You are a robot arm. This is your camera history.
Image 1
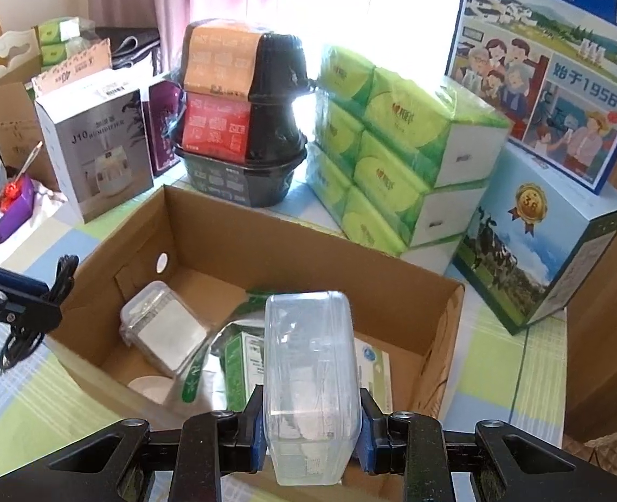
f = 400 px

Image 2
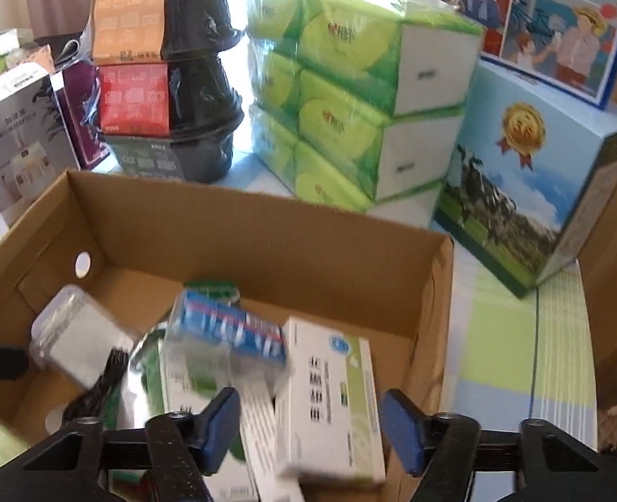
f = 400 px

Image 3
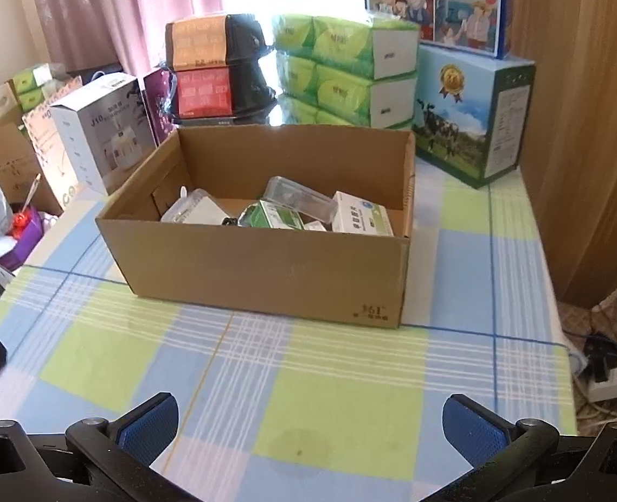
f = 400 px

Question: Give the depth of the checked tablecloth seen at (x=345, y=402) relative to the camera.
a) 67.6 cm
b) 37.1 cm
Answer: b) 37.1 cm

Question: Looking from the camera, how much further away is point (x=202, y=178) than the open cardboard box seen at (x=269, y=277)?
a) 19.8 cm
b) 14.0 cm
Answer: a) 19.8 cm

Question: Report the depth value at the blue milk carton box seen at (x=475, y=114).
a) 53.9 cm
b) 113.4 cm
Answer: a) 53.9 cm

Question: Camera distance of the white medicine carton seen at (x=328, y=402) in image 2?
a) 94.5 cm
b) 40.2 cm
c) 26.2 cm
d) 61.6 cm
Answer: c) 26.2 cm

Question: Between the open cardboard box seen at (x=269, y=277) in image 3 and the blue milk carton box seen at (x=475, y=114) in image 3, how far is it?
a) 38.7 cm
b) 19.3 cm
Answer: a) 38.7 cm

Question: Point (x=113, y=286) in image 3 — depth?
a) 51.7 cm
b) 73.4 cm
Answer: a) 51.7 cm

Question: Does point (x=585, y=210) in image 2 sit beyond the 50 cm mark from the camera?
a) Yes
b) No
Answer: b) No

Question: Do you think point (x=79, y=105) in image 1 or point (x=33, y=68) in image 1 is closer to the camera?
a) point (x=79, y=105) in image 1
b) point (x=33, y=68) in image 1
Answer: a) point (x=79, y=105) in image 1

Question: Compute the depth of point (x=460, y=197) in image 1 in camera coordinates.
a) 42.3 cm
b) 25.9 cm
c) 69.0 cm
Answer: a) 42.3 cm

